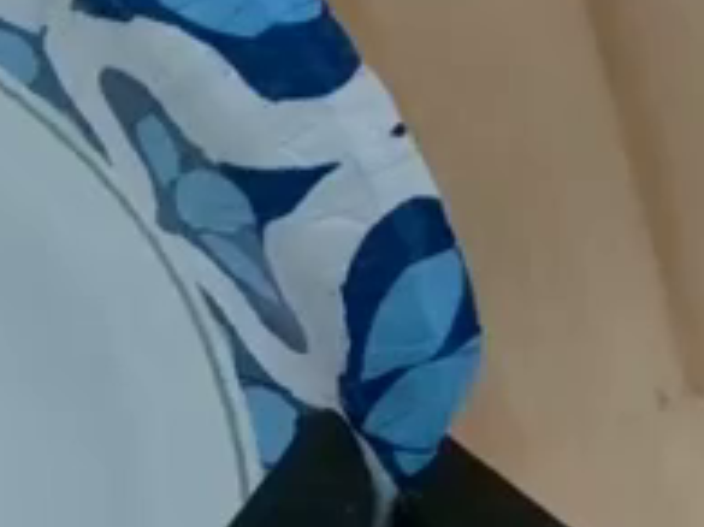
Prompt: What's the camera depth reading for the spot at x=370, y=55?
Response: 0.134 m

Prompt: Depth to the spot at x=55, y=442, please.
Response: 0.142 m

Prompt: What's the depth of the spot at x=120, y=106 in this frame?
Response: 0.117 m

Prompt: The spot at x=261, y=207 is how far from the camera?
Response: 0.103 m

